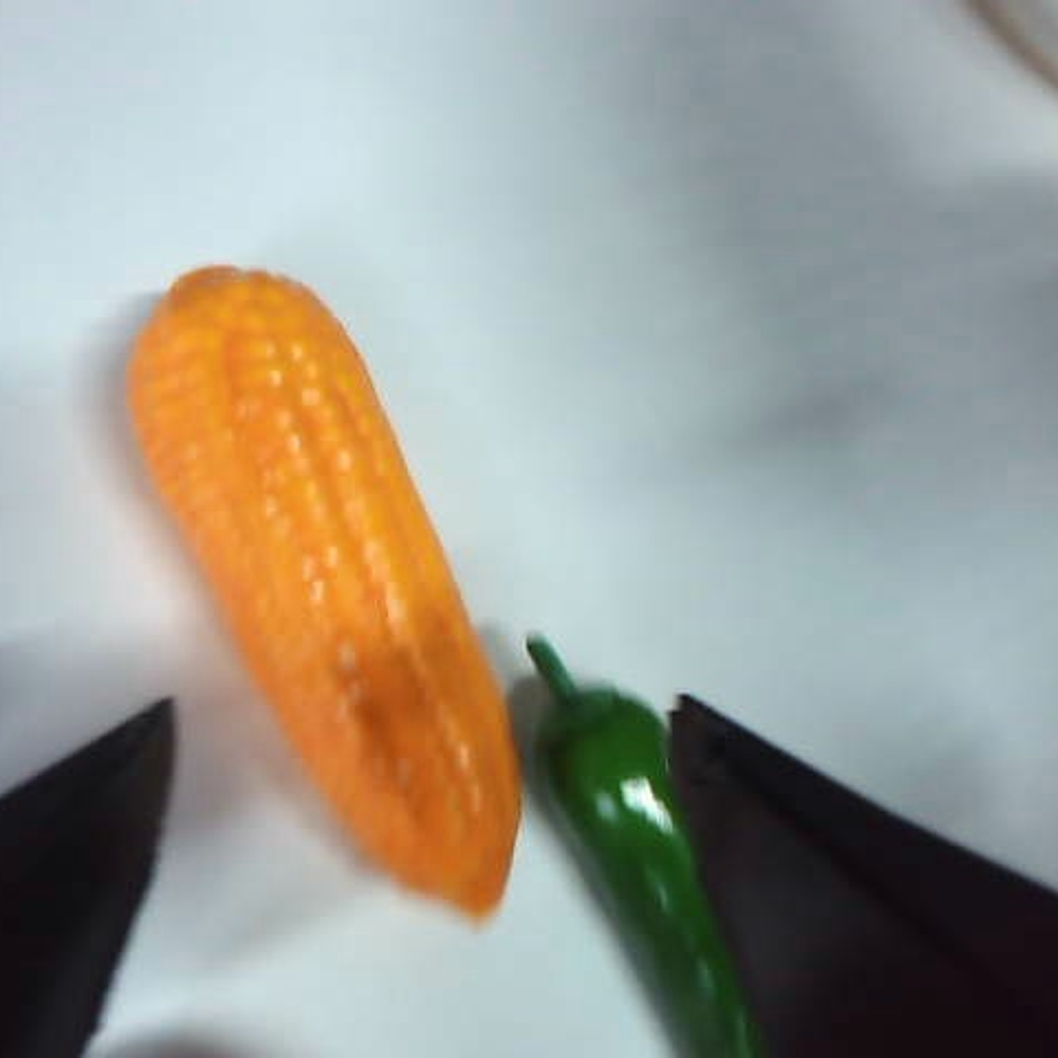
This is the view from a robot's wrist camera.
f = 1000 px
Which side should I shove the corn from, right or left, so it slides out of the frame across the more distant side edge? left
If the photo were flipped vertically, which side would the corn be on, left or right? left
